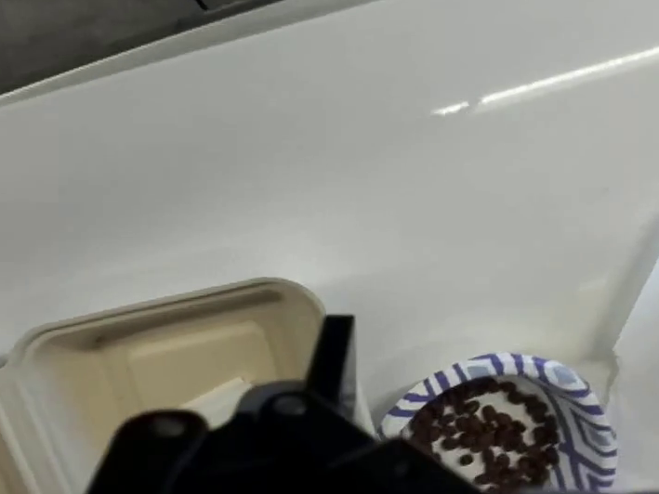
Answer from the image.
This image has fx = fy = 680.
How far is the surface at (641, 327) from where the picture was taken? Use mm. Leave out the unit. 405
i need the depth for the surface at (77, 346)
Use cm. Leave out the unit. 38
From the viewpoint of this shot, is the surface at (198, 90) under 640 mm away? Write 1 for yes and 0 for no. 1
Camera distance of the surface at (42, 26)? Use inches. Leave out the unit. 47
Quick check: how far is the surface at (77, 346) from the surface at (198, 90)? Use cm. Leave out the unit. 15
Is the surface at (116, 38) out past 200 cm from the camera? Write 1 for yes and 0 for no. 0
